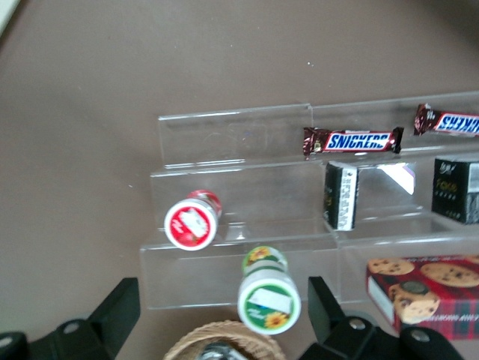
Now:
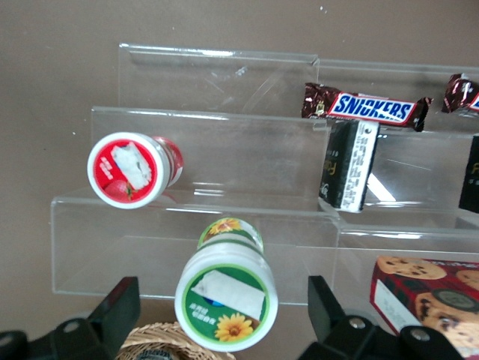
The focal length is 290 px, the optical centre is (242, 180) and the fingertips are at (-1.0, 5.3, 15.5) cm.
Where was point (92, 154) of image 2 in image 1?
[167, 218]
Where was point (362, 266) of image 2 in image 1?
[359, 267]
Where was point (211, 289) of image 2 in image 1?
[259, 299]
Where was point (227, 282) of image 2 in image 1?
[268, 294]
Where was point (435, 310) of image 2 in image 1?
[399, 296]
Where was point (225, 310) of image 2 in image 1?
[269, 310]
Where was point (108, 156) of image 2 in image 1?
[178, 218]
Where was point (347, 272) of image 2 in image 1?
[349, 271]
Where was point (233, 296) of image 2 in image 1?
[273, 302]
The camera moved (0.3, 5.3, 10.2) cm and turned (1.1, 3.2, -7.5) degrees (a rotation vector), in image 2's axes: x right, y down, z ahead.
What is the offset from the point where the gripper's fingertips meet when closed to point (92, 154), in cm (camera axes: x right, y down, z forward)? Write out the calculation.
Match in image 1: (167, 218)
Lens distortion: small
Corrected for the turn = (167, 218) rotated by (-1.1, -3.2, 7.5) degrees = (144, 213)
Parallax in y = 213 - 154 = 59 px
Pixels from centre = 213 - 180 = 33 px
Depth = (focal length * move down - pixels from centre * move ahead) / parallax = (290 * 5.3 - 33 * 10.2) / 59 = (1537 - 336.6) / 59 = 1200.4 / 59 = 20.3 cm
Right of the camera ~ -10.7 cm
Down from the camera ~ -1.8 cm
Offset = (right, down, depth) - fingertips = (-10.7, -1.8, 20.3) - (-1.0, 5.3, 15.5) = (-9.7, -7.1, 4.8) cm
Between the fingers? no
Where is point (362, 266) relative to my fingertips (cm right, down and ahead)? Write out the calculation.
Match in image 1: (359, 267)
Lens distortion: small
Corrected for the turn = (359, 267) rotated by (-1.1, -3.2, 7.5) degrees = (329, 285)
Parallax in x = 329 - 362 = -33 px
Pixels from centre = 329 - 242 = 87 px
Depth = (focal length * move right - pixels from centre * move ahead) / parallax = (290 * 0.3 - 87 * 10.2) / (-33) = (87 - 887.4) / (-33) = -800.4 / (-33) = 24.3 cm
Right of the camera ~ 10.1 cm
Down from the camera ~ 7.3 cm
Offset = (right, down, depth) - fingertips = (10.1, 7.3, 24.3) - (-1.0, 5.3, 15.5) = (11.1, 2.0, 8.8) cm
Between the fingers? no
